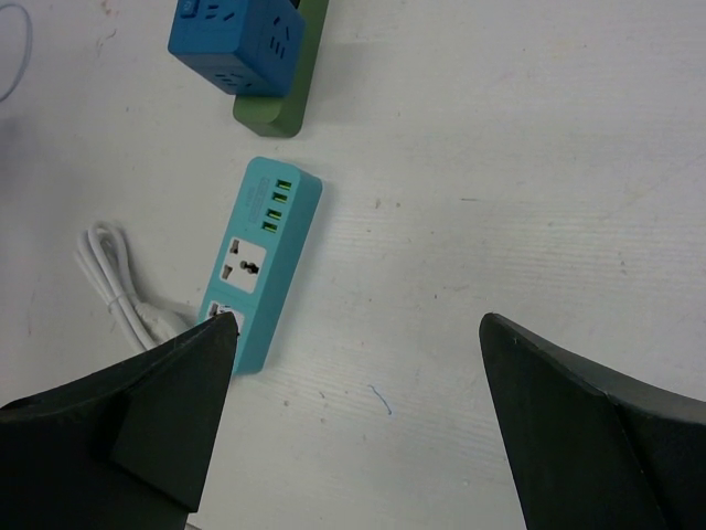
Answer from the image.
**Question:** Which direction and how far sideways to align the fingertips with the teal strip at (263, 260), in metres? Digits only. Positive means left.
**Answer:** 0.068

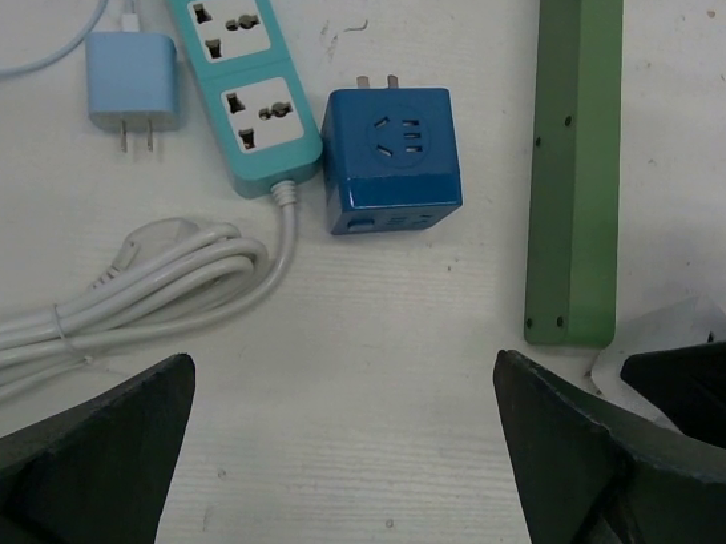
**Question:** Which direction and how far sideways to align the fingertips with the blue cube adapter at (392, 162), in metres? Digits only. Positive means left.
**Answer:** -0.018

